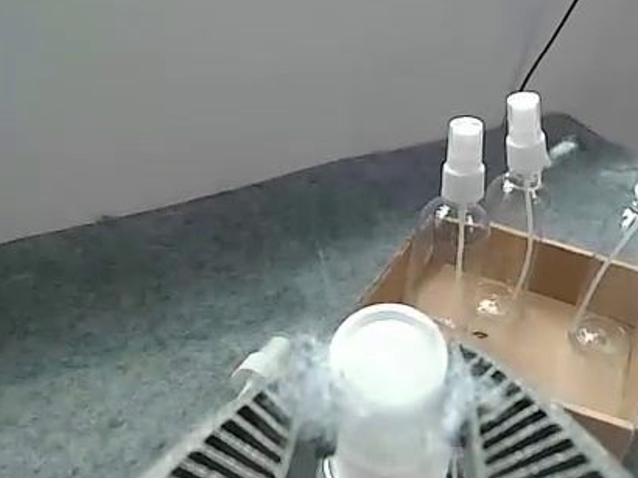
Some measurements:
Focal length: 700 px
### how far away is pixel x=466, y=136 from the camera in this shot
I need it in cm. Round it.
Around 35 cm.

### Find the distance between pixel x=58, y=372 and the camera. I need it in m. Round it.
Looks like 0.41 m.

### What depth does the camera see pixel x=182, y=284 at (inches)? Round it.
19 in.

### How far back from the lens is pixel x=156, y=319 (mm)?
Maybe 447 mm.

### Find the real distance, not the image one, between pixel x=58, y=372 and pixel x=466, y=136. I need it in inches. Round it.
Somewhere around 10 in.

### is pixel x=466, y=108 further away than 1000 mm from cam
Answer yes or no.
No.

